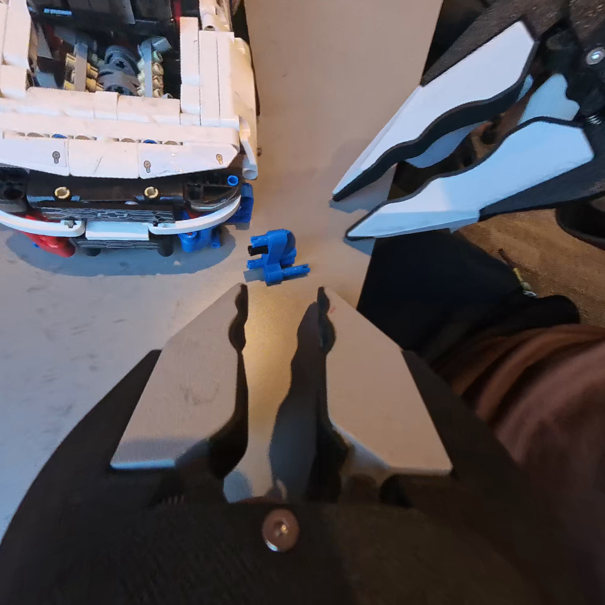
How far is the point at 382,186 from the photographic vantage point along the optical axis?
205 mm

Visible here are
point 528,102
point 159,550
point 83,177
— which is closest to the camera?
point 159,550

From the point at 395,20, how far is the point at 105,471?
35.3 centimetres

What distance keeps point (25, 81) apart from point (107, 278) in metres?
0.080

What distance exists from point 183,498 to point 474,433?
66 mm

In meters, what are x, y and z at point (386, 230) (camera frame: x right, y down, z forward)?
(0.044, -0.037, 0.168)

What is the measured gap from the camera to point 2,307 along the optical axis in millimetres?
127

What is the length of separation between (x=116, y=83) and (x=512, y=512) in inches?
7.96

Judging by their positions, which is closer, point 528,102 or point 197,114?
point 197,114

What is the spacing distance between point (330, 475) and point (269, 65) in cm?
25.7

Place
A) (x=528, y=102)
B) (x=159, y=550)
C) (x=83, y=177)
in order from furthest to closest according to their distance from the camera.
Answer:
(x=528, y=102)
(x=83, y=177)
(x=159, y=550)

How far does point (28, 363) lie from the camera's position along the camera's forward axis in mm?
123

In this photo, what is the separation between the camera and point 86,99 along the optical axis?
0.119 metres

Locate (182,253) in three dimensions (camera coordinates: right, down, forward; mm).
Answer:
(-63, -25, 157)

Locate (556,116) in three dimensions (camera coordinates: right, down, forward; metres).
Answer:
(0.116, -0.085, 0.153)

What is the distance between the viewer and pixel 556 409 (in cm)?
17.7

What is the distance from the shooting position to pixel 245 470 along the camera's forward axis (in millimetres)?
131

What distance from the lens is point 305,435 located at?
14.3cm

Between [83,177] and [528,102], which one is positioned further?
[528,102]

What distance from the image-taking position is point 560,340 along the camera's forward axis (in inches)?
8.80

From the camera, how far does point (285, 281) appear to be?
0.166 metres

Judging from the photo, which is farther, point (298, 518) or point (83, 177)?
point (83, 177)

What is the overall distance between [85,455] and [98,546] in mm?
22
